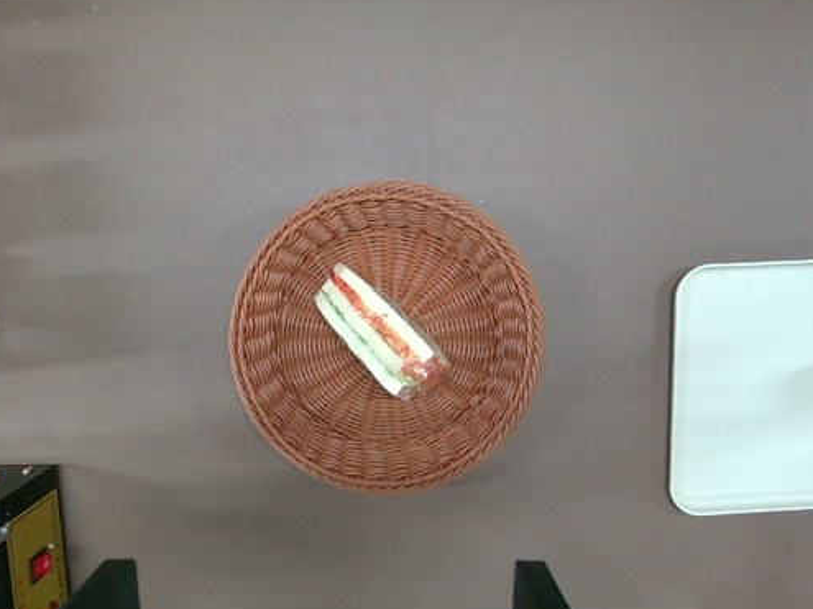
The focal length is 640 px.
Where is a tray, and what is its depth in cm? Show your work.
Pixel: (769, 389)
Endpoints: (784, 261), (784, 511)
Span in pixels = 511 - 261 = 250 px
Real span ≈ 25.6 cm
Distance from the camera = focal length * real span / span in pixels = 640 * 25.6 / 250 = 65.5 cm
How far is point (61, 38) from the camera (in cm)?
57.3
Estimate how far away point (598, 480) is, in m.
0.651
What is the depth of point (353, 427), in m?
0.620
